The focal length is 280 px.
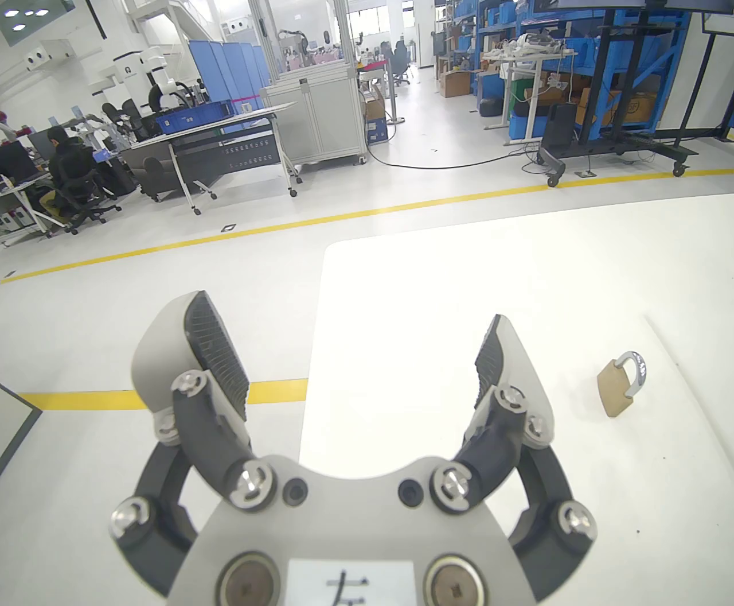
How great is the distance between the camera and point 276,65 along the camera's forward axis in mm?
2439

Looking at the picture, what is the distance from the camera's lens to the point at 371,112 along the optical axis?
3.228 m

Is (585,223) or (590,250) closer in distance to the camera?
(590,250)

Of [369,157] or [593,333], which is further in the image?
[369,157]

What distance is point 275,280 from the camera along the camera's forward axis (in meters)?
1.717

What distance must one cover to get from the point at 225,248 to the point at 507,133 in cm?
308.2

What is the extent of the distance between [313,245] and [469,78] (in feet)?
17.116

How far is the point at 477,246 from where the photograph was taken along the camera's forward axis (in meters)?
0.452

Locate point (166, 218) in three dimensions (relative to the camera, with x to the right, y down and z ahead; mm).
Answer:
(-2032, -899, 2845)

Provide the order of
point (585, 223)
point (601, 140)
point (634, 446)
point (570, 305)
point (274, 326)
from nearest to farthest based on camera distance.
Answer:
point (634, 446) < point (570, 305) < point (585, 223) < point (274, 326) < point (601, 140)

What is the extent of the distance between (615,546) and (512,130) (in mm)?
3498

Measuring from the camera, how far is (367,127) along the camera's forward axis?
10.815 feet

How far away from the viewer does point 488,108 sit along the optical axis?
3.563 metres

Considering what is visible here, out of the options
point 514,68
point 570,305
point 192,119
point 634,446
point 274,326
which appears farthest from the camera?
point 514,68

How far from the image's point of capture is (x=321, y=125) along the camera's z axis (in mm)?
2718

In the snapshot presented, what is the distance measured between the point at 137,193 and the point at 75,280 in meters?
2.190

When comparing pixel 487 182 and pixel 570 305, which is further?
pixel 487 182

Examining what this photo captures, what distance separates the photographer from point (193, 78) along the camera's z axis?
4840mm

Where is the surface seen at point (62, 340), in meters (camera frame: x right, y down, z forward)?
(-1.954, 0.247, 1.686)

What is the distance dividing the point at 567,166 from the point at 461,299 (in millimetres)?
2558

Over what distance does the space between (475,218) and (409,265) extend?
1617 mm

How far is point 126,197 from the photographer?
3764mm

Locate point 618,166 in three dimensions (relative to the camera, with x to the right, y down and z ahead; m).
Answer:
(2.028, -1.058, 1.971)
